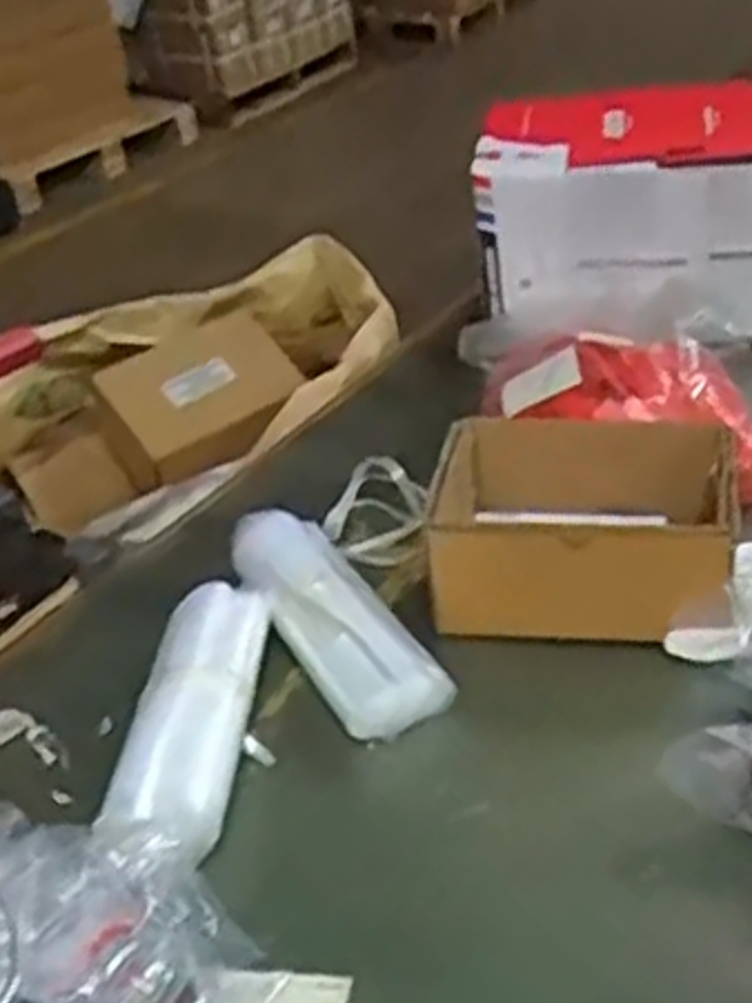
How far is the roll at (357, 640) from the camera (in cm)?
83.6
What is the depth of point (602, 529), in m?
0.83
